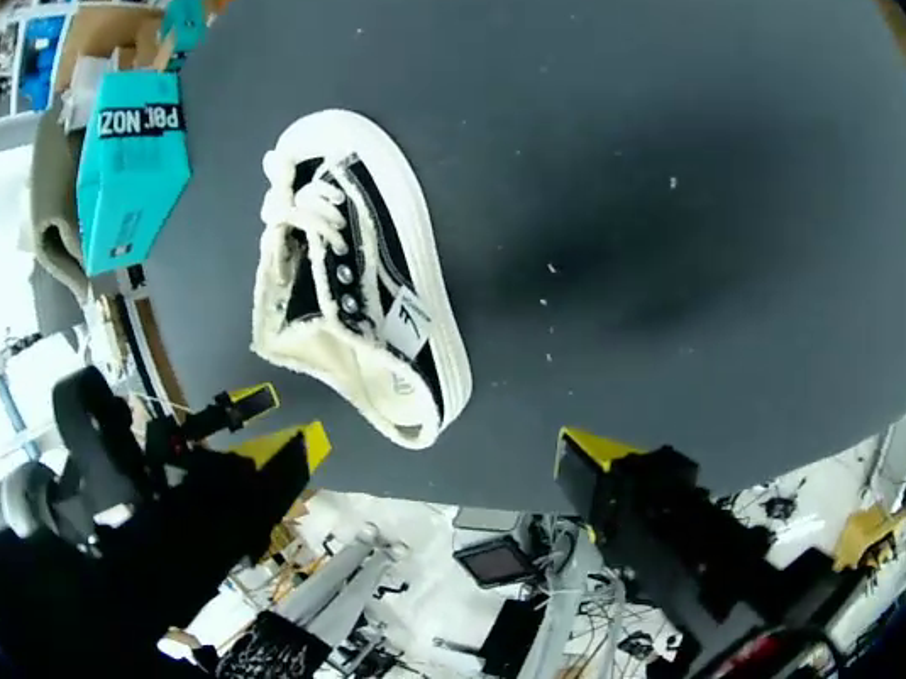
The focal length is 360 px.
> Before I pick it up, is the shoe located at (354,314) wider than 21 cm? Reply YES or NO.
NO.
> How much distance separates the camera from the shoebox located at (136,166)?
In this image, the depth of the shoebox located at (136,166) is roughly 32.9 cm.
